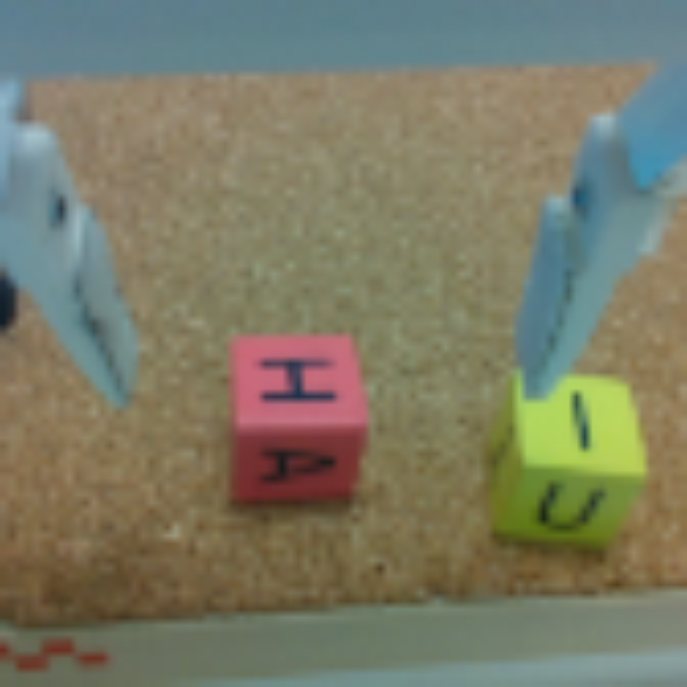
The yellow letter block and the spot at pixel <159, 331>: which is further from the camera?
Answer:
spot at pixel <159, 331>
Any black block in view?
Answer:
no
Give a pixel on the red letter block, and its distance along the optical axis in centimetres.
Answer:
<298, 421>, 22.7 centimeters
